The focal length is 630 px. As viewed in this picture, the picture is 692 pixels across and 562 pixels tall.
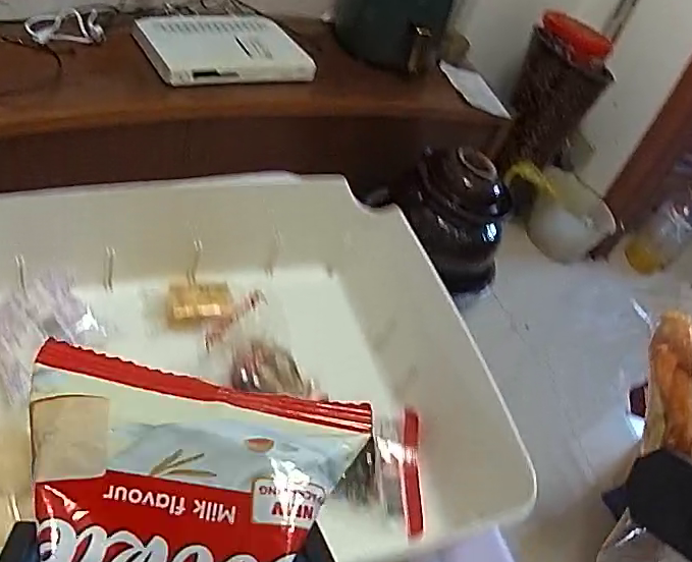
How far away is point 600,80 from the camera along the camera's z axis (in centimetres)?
155.3

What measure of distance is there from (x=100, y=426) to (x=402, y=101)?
1.370 m

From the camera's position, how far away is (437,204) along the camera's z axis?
1358 mm

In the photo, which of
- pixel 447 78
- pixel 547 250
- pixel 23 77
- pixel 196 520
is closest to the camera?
pixel 196 520

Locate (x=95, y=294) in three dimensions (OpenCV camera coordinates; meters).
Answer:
(-0.166, 0.007, 0.394)

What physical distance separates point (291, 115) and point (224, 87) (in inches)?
5.84

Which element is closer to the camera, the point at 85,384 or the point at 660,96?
the point at 85,384

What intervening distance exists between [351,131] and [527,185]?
0.658 meters

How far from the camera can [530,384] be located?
1472 mm

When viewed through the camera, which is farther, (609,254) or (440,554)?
(609,254)

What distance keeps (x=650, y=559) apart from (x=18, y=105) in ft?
3.700

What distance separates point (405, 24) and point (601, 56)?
1.917 feet

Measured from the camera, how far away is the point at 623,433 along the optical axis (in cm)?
150.6

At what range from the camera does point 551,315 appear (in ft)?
5.524

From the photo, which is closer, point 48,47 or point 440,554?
point 440,554

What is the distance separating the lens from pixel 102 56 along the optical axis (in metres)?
1.146

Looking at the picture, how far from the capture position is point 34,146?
1.008 metres

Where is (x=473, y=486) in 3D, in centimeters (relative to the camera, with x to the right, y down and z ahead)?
(8.1, 11.7, 35.7)

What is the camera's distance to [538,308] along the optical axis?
167.5 centimetres

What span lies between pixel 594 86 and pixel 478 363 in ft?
4.860

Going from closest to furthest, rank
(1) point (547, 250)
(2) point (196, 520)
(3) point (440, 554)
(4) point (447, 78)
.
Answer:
(2) point (196, 520)
(3) point (440, 554)
(4) point (447, 78)
(1) point (547, 250)

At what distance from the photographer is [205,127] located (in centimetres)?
117.8

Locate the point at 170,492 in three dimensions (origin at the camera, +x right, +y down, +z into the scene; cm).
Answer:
(-2.9, 3.6, 10.0)
